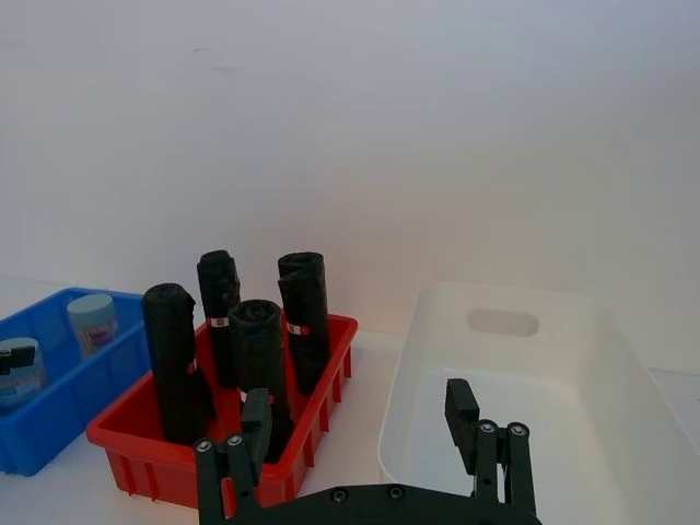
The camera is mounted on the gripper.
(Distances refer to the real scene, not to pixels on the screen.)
[INFO] dist the point at x=209, y=296 to the point at x=502, y=372: 34.6 centimeters
[INFO] dist the point at x=141, y=475 to the point at x=342, y=24: 49.5 centimeters
[INFO] dist the point at x=249, y=175 to the point at x=324, y=236: 13.2 centimeters
[INFO] depth of the point at x=342, y=24: 48.8 centimeters
[INFO] the point at x=209, y=296 depth estimate: 45.7 centimeters
[INFO] closest between the point at x=19, y=49 and the point at x=502, y=372: The point at x=502, y=372
[INFO] the point at x=249, y=175 depth estimate: 59.2 centimeters
